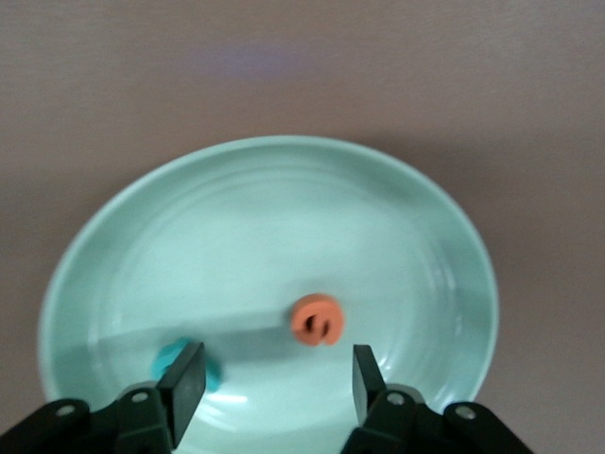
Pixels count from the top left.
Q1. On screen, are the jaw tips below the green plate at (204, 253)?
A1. yes

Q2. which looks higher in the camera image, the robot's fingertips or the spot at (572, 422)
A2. the robot's fingertips

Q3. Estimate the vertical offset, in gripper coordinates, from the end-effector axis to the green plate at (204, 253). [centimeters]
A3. up 4.8 centimeters

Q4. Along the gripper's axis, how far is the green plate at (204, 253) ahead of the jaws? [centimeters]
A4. about 0.6 centimeters

